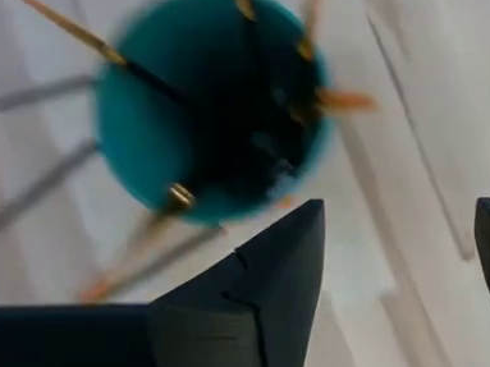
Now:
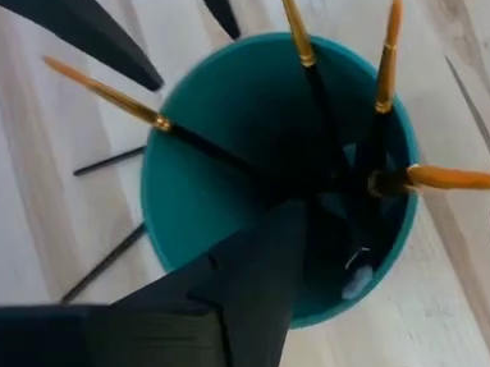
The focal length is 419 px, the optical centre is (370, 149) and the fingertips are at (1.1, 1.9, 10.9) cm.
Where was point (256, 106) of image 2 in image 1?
[198, 48]
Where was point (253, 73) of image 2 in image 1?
[199, 17]
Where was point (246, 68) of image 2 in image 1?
[189, 16]
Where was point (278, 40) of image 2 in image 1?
out of view
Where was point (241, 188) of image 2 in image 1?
[182, 120]
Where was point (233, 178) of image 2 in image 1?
[175, 114]
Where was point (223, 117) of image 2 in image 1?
[168, 58]
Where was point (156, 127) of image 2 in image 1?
[114, 62]
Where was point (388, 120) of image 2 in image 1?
[312, 63]
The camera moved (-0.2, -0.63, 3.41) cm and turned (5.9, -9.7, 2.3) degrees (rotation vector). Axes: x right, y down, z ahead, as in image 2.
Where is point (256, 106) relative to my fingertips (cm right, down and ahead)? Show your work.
Same point in image 1: (198, 48)
Lens distortion: small, but there's too little parallax to triangulate reliably
Depth by eye ≈ 16.1 cm
Right of the camera = (x − centre x) × depth / focal length = (256 − 370) × 16.1 / 419 = -4.4 cm
Down from the camera = (y − centre y) × depth / focal length = (106 − 149) × 16.1 / 419 = -1.7 cm
Offset = (right, down, depth) − fingertips = (-4.4, -1.7, 16.1) − (1.1, 1.9, 10.9) = (-5.5, -3.6, 5.2) cm
Between the fingers? no
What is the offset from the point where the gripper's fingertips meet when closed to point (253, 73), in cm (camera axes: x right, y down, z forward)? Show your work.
Same point in image 1: (199, 17)
Lens distortion: small, but there's too little parallax to triangulate reliably
Depth by eye ≈ 14.1 cm
Right of the camera = (x − centre x) × depth / focal length = (253 − 370) × 14.1 / 419 = -3.9 cm
Down from the camera = (y − centre y) × depth / focal length = (73 − 149) × 14.1 / 419 = -2.6 cm
Offset = (right, down, depth) − fingertips = (-3.9, -2.6, 14.1) − (1.1, 1.9, 10.9) = (-5.0, -4.5, 3.2) cm
Between the fingers? no
